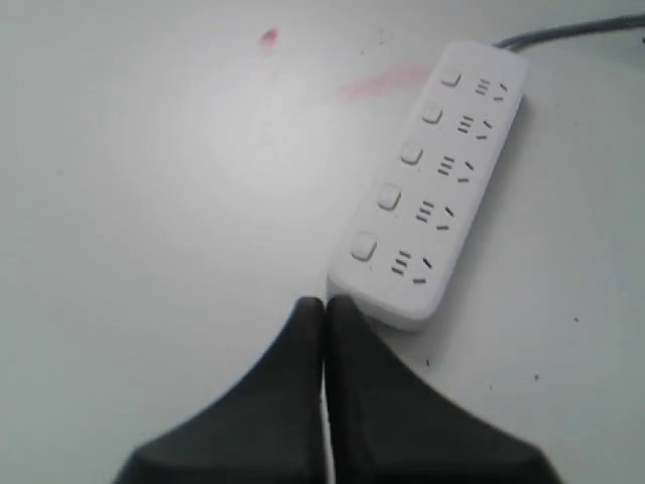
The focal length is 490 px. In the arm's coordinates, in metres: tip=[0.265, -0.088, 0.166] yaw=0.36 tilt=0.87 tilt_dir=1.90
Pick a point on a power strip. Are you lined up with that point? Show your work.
Power strip: pixel (395, 257)
Where the gripper would land if lowered vertically: (310, 436)
Offset right in the image ≈ 0.051 m
Offset up in the image ≈ 0.099 m
Image right, in the arm's axes = (cos(yaw), sin(yaw)) = (cos(0.36), sin(0.36)) = (0.936, 0.352)
Image up, in the arm's axes = (-sin(yaw), cos(yaw)) = (-0.352, 0.936)
Move = offset right × image right + offset up × image up = 0.051 × (0.936, 0.352) + 0.099 × (-0.352, 0.936) = (0.013, 0.111) m
Goal = tip + move = (0.265, -0.088) + (0.013, 0.111) = (0.278, 0.023) m
Length of the move = √(0.013² + 0.111²) = 0.112 m
Lined up (within 0.02 m)? 0.112 ≥ 0.02, so no
